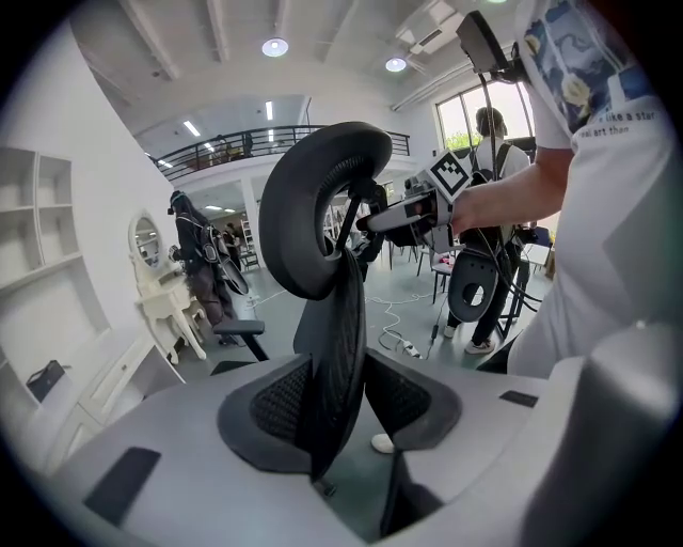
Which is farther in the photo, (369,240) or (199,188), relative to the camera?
(199,188)

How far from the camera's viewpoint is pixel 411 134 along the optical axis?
165.88 inches

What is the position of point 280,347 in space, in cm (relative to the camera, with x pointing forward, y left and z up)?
(141.0, 56.3, -72.5)

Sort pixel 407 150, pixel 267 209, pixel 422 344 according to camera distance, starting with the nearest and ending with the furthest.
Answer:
pixel 267 209
pixel 422 344
pixel 407 150

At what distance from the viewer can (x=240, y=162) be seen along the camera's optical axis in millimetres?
3055

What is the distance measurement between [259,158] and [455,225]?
446.6 cm

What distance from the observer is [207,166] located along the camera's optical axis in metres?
3.02

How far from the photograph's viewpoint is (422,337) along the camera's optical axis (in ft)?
4.06

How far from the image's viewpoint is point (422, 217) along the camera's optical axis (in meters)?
0.24

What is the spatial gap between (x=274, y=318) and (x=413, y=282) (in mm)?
1903

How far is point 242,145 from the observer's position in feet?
10.45

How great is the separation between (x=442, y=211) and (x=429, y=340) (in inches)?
52.07

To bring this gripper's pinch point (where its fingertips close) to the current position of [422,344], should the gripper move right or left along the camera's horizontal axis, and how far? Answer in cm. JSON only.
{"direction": "right", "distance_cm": 67.1}

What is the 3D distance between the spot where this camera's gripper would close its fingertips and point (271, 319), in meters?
1.99

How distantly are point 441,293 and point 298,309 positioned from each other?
180.3cm

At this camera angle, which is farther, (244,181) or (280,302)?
(244,181)

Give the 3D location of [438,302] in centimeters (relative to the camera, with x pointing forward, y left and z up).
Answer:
(162.5, -111.5, -34.5)

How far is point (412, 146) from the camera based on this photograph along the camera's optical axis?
437.7cm

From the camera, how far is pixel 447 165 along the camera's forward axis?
19.1cm

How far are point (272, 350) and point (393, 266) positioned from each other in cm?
228.4

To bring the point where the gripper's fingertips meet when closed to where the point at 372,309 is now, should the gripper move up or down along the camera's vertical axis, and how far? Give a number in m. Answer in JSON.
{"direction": "down", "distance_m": 0.354}

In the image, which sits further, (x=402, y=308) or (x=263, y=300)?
(x=263, y=300)

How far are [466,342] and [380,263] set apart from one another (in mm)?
2101

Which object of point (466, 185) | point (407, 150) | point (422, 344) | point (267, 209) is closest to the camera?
point (267, 209)

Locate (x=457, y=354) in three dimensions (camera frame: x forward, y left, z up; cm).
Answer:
(100.5, -92.1, -63.8)

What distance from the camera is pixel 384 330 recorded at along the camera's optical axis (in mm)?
1388

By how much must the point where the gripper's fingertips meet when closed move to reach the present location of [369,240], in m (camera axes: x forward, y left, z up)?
(0.167, -0.046, 0.109)
